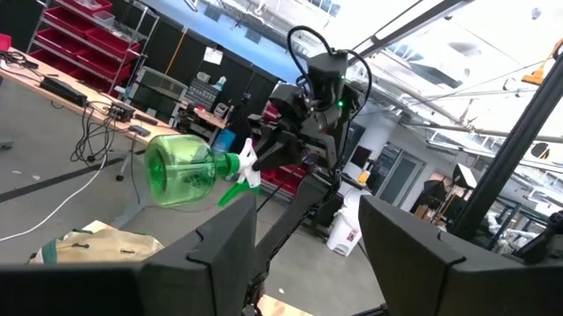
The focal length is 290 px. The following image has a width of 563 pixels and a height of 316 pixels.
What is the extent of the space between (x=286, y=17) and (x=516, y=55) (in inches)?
116.43

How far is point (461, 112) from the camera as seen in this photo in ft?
14.555

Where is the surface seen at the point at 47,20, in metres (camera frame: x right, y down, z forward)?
(-3.136, -1.864, 3.748)

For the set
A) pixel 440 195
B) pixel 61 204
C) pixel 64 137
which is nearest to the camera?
pixel 61 204

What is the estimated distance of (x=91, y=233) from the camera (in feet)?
1.631

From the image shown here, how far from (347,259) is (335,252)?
0.175 metres

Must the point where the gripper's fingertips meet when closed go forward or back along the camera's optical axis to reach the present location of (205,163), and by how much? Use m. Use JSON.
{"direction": "forward", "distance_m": 0.251}

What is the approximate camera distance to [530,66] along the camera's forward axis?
325.1 cm

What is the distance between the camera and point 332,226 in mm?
3946

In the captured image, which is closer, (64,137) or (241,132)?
(64,137)

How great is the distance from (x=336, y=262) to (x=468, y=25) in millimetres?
3205

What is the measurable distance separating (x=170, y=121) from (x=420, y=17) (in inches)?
95.33

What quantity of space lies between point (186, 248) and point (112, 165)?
11.308 feet

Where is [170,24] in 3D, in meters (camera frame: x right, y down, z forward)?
(-1.715, -2.063, 4.264)

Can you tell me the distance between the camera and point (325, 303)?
8.477 feet

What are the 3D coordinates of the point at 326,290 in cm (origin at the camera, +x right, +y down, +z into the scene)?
(42.4, 129.2, 280.4)

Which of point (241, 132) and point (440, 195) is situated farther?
point (440, 195)

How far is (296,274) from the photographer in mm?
2825

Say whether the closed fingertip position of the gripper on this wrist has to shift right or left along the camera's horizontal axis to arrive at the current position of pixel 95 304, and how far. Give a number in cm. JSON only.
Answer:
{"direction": "left", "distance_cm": 3.5}

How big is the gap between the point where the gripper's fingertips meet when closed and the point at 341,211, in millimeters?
3893

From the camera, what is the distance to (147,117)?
2253mm

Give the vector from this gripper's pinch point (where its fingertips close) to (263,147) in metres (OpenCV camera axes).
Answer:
(-0.043, -0.039, 0.348)

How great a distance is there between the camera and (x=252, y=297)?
23.82 inches

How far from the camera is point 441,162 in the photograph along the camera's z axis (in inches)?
203.65

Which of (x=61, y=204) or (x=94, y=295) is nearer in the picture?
(x=94, y=295)

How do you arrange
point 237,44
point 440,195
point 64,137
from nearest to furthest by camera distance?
point 64,137
point 237,44
point 440,195

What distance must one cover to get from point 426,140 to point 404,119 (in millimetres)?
552
